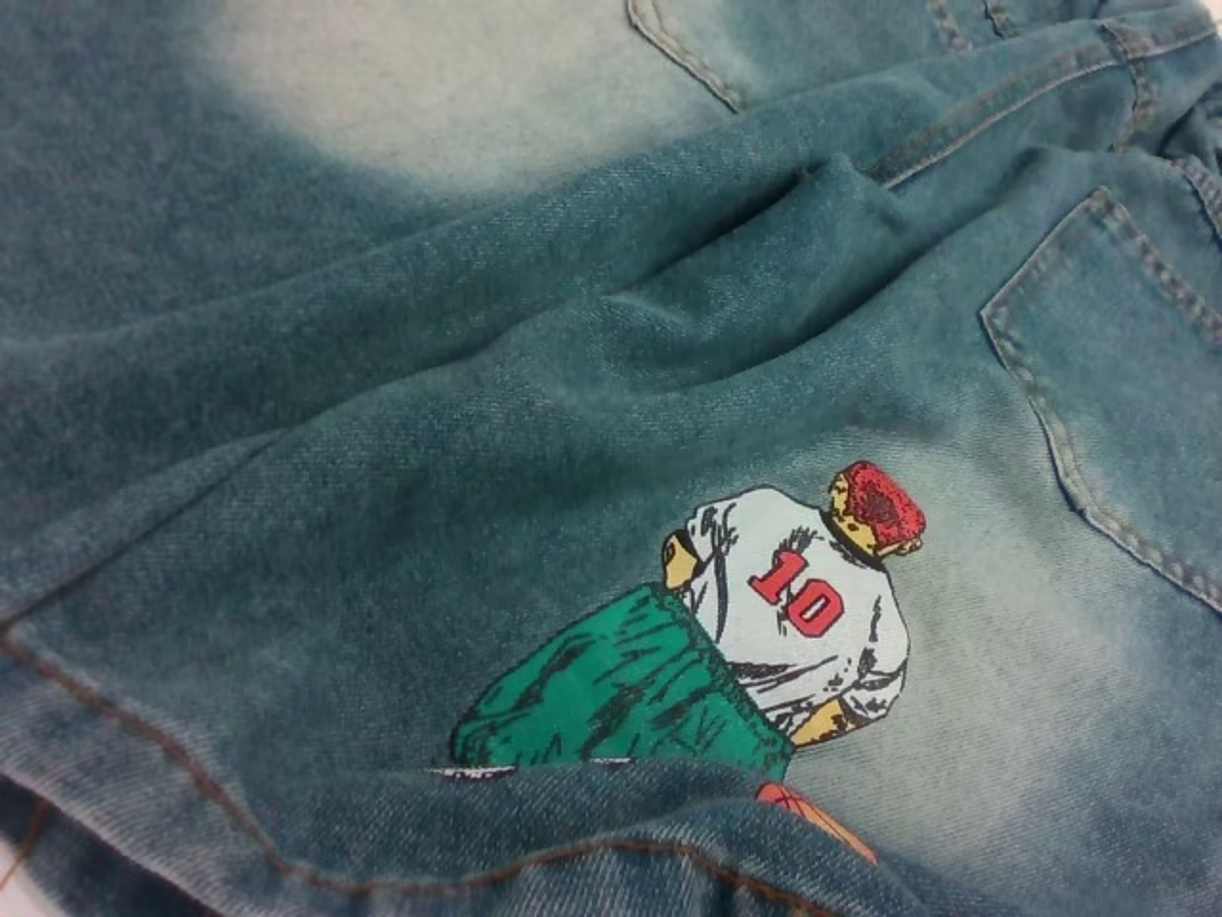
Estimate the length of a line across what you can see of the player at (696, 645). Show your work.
True span ≈ 4.5 cm
Opposite edges: (645, 586), (790, 754)
Apparent span = √((790 - 645)² + (754 - 586)²) = 222 px
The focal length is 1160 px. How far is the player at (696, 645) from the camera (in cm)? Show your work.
Depth = focal length × true span / apparent span = 1160 × 4.5 / 222 = 23.5 cm
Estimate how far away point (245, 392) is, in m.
0.216
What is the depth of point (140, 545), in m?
0.184
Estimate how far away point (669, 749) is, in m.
0.225
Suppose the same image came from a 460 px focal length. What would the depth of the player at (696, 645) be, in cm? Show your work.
Depth = focal length × true span / apparent span = 460 × 4.5 / 222 = 9.3 cm
